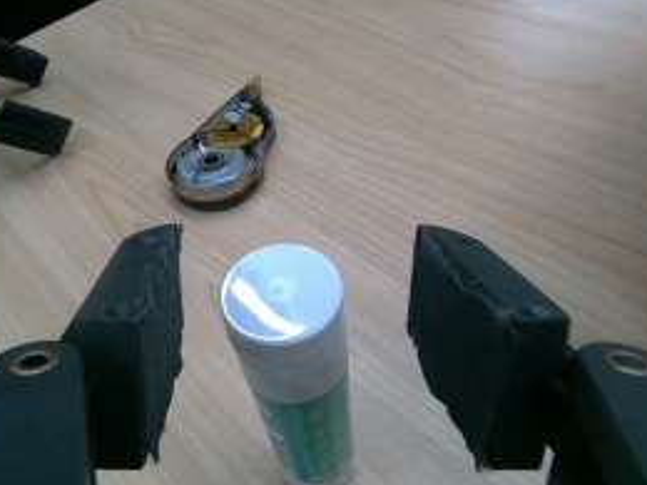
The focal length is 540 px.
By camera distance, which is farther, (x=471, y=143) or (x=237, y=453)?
(x=471, y=143)

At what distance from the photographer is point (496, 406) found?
80 mm

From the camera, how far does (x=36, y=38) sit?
1.352ft

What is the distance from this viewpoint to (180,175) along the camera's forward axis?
0.259 meters

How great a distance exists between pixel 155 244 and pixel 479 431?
5.9 cm

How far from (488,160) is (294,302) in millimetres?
183

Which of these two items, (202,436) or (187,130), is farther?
(187,130)

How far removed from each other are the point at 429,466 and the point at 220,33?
1.050 ft

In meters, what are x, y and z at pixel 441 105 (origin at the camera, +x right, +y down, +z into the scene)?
(0.063, -0.074, 0.302)

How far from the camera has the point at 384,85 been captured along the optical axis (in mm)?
319

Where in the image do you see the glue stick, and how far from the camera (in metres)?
[289, 366], 0.118 metres

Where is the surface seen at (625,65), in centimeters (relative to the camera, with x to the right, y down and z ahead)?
(16.1, -9.5, 31.2)

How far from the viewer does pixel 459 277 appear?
88mm

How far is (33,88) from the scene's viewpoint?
14.11 inches

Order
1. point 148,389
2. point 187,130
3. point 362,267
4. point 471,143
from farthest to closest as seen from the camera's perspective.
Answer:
point 187,130 > point 471,143 > point 362,267 > point 148,389

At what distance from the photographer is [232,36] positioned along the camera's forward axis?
378mm

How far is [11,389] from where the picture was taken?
0.195ft

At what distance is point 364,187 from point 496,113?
86 mm
